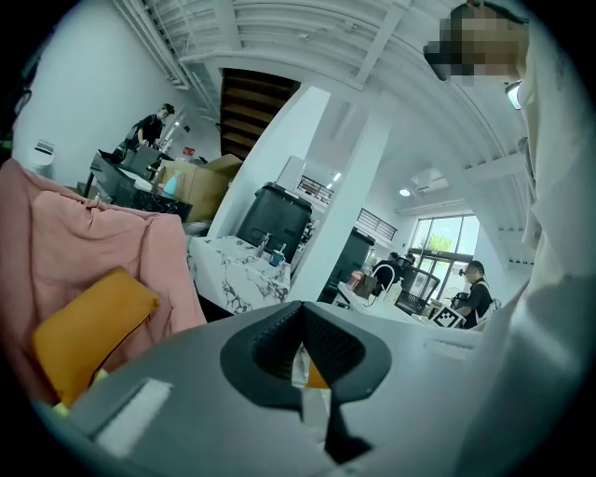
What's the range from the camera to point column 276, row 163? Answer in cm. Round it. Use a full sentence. Point column 276, row 163 is at a depth of 173 cm.
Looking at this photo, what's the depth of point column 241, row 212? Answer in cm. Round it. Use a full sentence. From where the picture was taken, point column 241, row 212 is about 145 cm away.
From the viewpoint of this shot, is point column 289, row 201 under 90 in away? Yes
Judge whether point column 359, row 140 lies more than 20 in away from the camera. Yes
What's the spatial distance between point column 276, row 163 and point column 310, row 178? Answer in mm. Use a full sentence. Going straight from point column 276, row 163 to point column 310, row 178 covers 3334 mm.
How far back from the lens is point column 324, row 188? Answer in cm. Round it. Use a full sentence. Relative to the camera, point column 324, row 188 sits at a depth of 488 cm.
